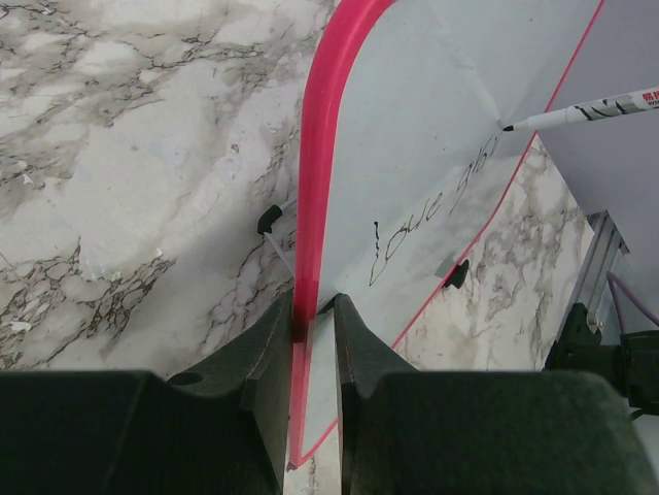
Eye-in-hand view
Q: 7 centimeters forward along the gripper axis — would that still leave it short of the marker at column 644, row 100? (yes/no)
A: yes
Q: Under 3.4 centimeters from my fingertips to the whiteboard at column 422, row 160? (yes/no)
A: no
Q: Which side would I find the marker at column 644, row 100 on relative to my fingers, left or right? Use a full sentence.
A: From the hand's current position, the marker at column 644, row 100 is to the right.
